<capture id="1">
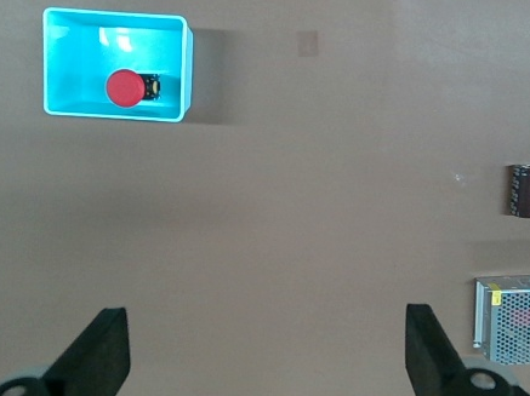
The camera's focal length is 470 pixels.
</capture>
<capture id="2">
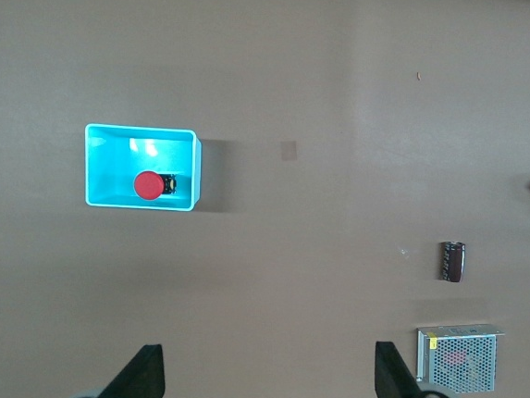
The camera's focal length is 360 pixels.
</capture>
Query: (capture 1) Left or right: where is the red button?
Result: left
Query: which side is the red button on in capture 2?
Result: left
